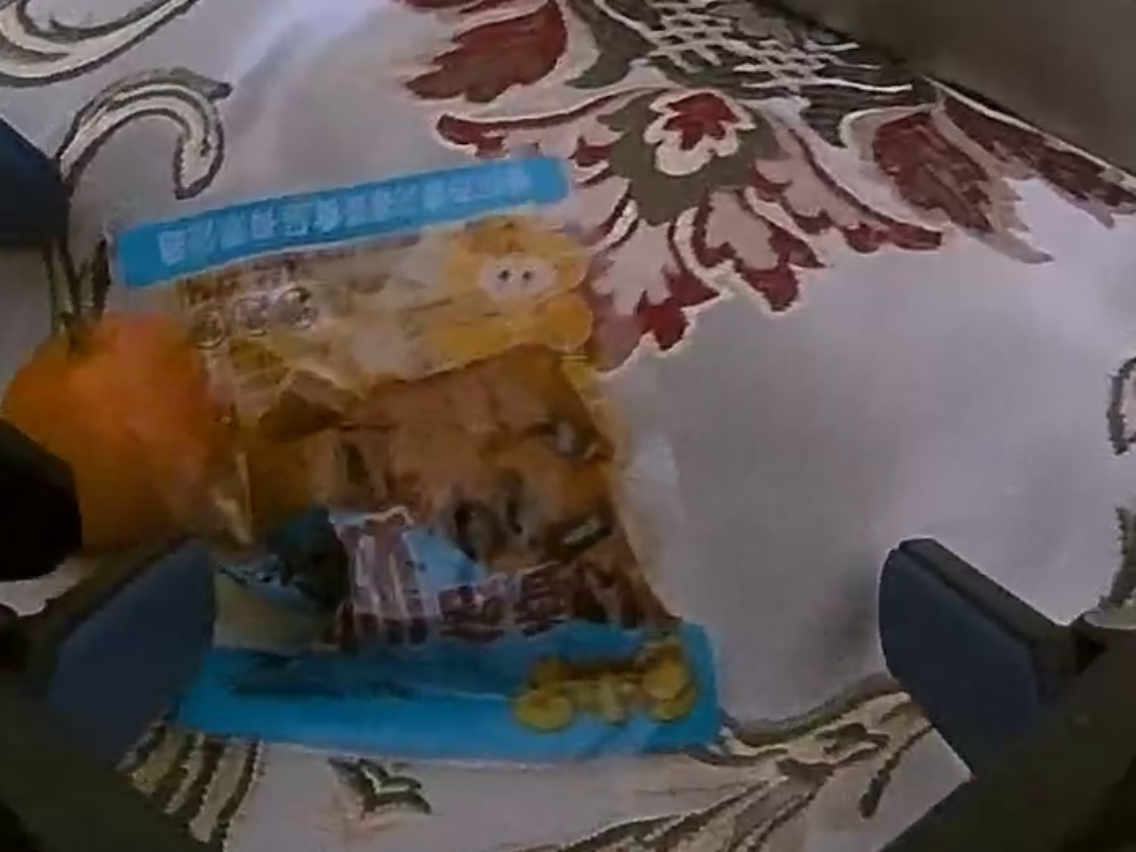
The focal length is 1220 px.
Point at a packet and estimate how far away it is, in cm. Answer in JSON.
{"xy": [432, 497], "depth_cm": 15.8}
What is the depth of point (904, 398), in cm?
17.3
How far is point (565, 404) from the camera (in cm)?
17.1
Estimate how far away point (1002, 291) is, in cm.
18.5
